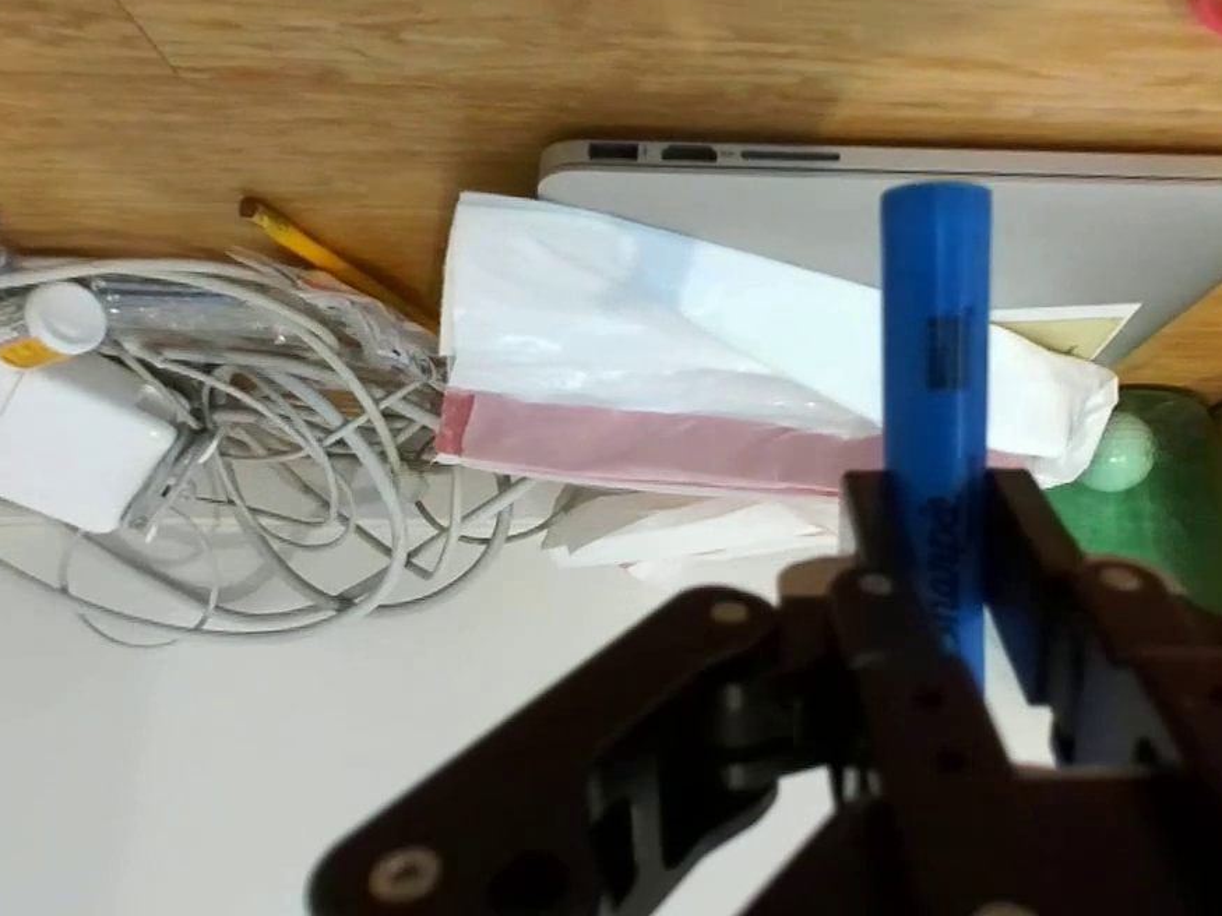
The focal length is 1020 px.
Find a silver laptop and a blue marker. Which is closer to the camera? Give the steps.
Silver laptop: pixel (1123, 229), depth: about 29.7 cm
Blue marker: pixel (932, 212), depth: about 16.0 cm
Compare the depths: 16.0 < 29.7
Answer: blue marker
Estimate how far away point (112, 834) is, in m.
0.50
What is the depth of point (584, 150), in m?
0.26
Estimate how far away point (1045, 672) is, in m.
0.14
